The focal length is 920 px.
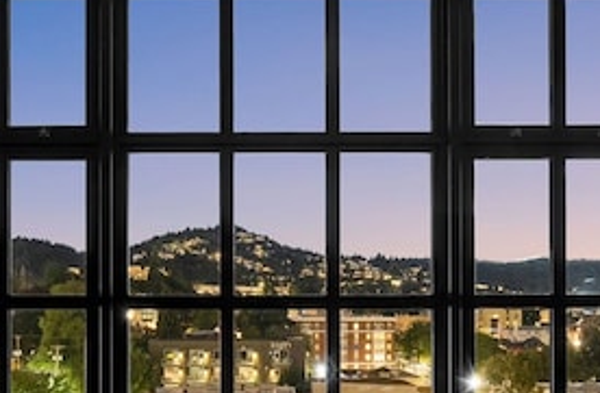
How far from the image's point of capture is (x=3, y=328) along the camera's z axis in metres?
4.29

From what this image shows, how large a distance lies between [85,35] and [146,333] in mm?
1448

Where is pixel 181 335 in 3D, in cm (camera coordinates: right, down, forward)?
(-57, 66, 431)

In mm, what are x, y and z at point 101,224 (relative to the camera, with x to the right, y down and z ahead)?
(-942, 136, 4324)

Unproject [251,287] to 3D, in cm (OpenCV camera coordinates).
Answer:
(-23, 44, 435)

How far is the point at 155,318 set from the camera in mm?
4312

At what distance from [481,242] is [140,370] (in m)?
1.74

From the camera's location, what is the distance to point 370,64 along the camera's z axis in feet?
14.7

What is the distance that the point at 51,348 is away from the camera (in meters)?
4.29

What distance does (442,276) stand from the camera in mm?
4328

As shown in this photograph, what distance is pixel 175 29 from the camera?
14.7 feet

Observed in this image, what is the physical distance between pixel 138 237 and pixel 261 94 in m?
0.91

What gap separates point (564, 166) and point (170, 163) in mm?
1875

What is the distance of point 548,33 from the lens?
4502 mm

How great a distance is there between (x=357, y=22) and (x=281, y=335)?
5.06ft

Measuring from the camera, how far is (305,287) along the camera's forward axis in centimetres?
436

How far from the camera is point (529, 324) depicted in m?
4.35

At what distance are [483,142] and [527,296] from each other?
760 mm
